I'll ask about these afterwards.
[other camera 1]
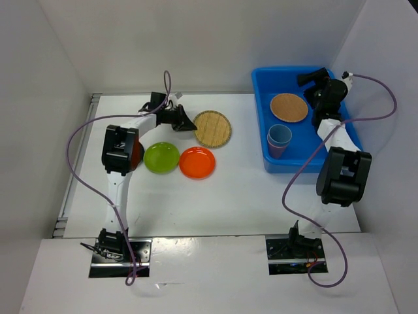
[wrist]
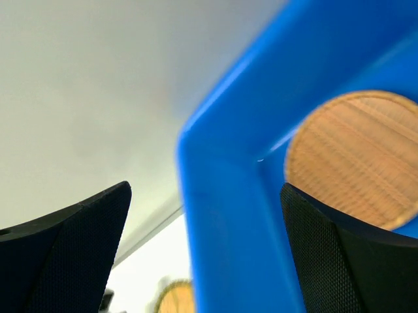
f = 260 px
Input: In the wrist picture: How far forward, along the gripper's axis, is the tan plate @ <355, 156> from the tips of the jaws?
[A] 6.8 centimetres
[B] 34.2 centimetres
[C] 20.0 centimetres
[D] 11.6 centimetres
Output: D
